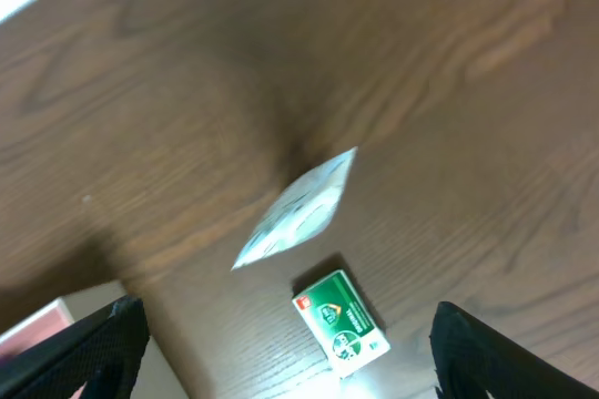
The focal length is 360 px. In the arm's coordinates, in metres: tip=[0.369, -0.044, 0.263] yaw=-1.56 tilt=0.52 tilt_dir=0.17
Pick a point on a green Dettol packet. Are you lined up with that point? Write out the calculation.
Green Dettol packet: at (330, 306)
Where the gripper would land: (309, 254)
Offset right in the image ≈ 0.020 m
Offset up in the image ≈ -0.045 m
Image right, in the arm's axes = (cos(yaw), sin(yaw)) = (cos(-1.56), sin(-1.56)) = (0.011, -1.000)
Image up, in the arm's axes = (-sin(yaw), cos(yaw)) = (1.000, 0.011)
Move = offset right · image right + offset up · image up = 0.020 · (0.011, -1.000) + (-0.045) · (1.000, 0.011) = (-0.045, -0.020) m
Target = tip + move = (0.369, -0.044) + (-0.045, -0.020) = (0.324, -0.064) m
Length of the move = √((-0.045)² + (-0.020)²) = 0.049 m
Lined up (within 0.02 m)? 0.049 ≥ 0.02, so no
